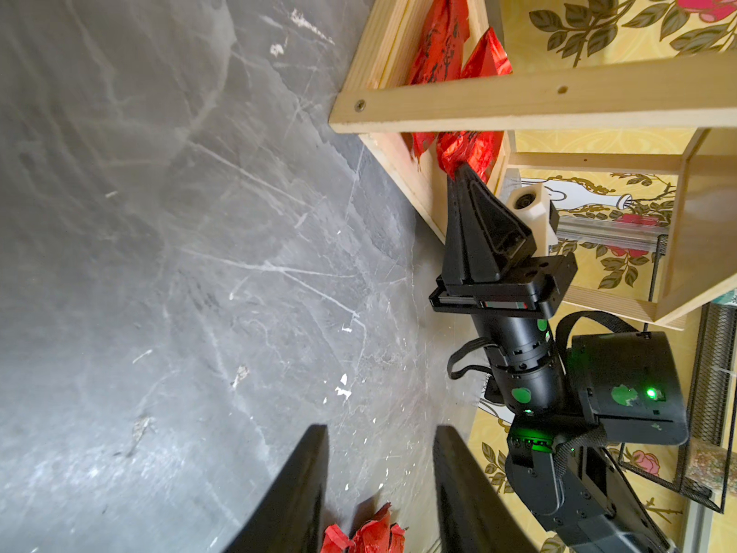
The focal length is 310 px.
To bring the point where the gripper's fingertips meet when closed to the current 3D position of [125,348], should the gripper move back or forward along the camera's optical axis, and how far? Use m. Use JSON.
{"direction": "forward", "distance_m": 0.022}

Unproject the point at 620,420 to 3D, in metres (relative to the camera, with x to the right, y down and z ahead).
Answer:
(0.188, 0.100, 0.227)

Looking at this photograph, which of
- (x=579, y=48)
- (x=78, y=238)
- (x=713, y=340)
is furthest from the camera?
(x=713, y=340)

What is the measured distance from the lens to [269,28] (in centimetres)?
13.7

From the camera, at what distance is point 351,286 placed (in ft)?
0.741

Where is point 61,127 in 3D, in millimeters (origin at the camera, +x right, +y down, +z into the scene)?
(-91, -41, 93)

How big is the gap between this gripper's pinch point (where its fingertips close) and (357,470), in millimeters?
231

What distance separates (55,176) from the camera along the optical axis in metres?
0.094

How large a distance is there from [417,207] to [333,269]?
86 millimetres

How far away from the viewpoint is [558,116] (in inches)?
4.40

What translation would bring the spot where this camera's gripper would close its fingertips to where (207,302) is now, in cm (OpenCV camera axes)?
(-7.5, -3.7, 4.4)

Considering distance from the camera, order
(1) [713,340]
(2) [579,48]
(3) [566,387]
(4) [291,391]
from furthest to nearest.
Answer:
(1) [713,340] → (2) [579,48] → (3) [566,387] → (4) [291,391]

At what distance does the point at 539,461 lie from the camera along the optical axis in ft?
0.800

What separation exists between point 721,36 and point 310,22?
0.492 metres

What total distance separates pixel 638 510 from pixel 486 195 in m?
0.264

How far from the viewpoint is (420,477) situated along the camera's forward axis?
0.464 meters

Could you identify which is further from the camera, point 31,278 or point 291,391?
point 291,391

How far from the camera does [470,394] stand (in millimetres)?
637

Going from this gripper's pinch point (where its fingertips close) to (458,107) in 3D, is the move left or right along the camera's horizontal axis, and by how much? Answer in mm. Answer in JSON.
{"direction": "right", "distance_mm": 37}

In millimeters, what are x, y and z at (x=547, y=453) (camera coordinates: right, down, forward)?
(140, 129, 240)

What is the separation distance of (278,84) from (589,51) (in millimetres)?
473

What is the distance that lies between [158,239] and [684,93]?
18.6 cm

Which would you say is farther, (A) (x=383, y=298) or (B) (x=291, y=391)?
(A) (x=383, y=298)

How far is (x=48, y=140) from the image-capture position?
0.300ft

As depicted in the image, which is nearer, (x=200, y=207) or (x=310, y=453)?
(x=310, y=453)

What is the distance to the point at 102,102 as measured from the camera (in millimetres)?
99

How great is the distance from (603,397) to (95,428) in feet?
0.968
